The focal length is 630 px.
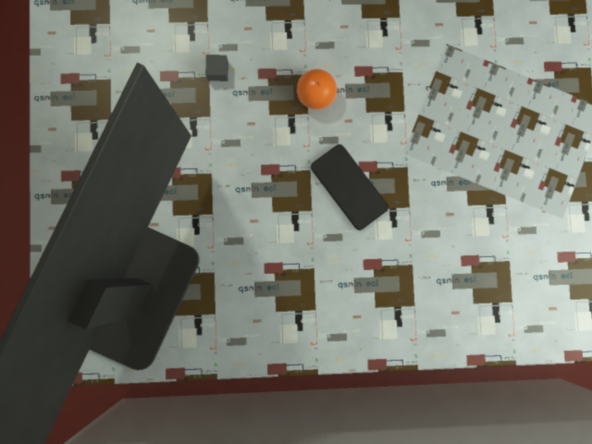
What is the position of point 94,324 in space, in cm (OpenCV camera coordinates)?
(-25.3, 12.9, 80.0)

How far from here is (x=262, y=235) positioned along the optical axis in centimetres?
106.5

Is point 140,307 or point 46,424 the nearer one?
point 46,424

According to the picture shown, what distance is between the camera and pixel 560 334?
41.71 inches

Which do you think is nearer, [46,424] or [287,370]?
[46,424]

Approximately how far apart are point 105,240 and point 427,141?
0.57 metres

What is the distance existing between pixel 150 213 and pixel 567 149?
0.71 meters

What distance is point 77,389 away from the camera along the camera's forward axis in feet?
5.39

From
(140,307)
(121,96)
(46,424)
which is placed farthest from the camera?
(140,307)

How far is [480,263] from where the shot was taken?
3.501ft

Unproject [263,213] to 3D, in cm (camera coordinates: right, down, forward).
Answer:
(-5.5, -1.5, 106.8)

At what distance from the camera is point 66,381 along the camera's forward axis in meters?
0.90

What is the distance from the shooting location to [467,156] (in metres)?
1.08

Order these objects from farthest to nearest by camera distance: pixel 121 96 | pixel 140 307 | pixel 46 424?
pixel 140 307, pixel 46 424, pixel 121 96

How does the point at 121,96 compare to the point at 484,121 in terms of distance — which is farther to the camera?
the point at 484,121

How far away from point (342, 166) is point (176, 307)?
36.3cm

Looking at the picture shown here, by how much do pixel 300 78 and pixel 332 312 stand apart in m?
0.40

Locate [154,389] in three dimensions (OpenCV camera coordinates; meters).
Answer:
(-0.368, 0.435, 1.646)

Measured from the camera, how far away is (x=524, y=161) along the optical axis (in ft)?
3.55

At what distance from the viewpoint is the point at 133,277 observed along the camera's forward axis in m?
1.04

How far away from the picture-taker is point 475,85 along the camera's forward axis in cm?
109.2

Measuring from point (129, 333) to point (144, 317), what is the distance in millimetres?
36

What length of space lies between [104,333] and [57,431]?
29.77 inches
